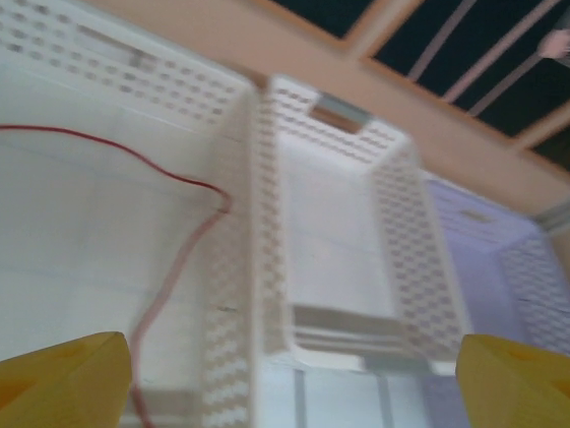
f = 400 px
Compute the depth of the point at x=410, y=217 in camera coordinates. 0.472 m
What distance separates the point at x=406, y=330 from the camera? 0.436 m
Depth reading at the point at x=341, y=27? 0.463 m
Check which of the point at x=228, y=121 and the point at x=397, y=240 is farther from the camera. the point at x=397, y=240
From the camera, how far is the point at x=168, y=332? 0.311 m
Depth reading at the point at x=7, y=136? 0.317 m
